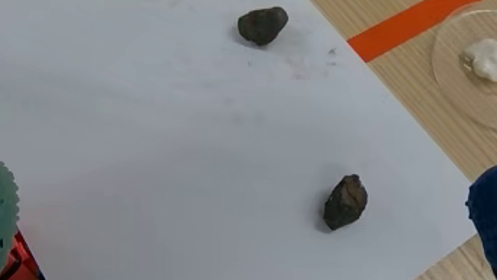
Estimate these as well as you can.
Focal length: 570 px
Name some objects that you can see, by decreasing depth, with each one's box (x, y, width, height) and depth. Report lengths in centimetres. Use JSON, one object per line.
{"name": "dark brown rock", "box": [238, 7, 50, 39], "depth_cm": 33.4}
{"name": "dark brown rock", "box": [323, 174, 45, 57], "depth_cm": 28.4}

